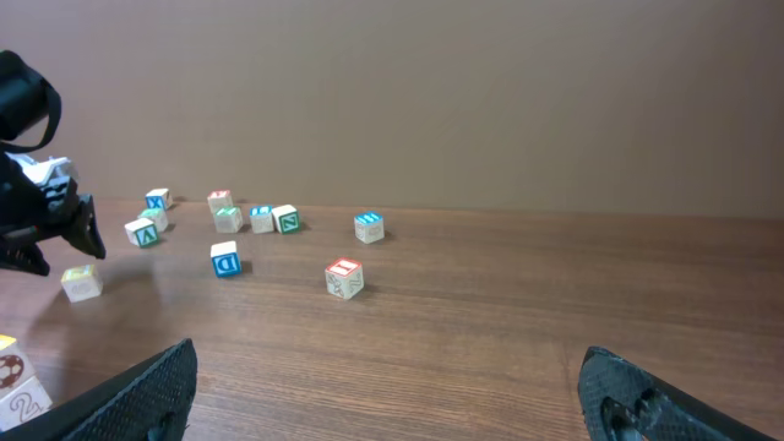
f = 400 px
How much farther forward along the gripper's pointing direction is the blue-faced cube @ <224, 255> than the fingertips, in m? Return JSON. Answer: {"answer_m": 0.344}
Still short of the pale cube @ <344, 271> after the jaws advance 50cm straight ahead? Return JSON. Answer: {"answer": false}
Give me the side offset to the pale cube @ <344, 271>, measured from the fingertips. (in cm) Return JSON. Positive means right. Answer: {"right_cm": -4.9}
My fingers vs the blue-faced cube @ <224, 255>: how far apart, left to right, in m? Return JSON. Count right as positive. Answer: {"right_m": -0.200}
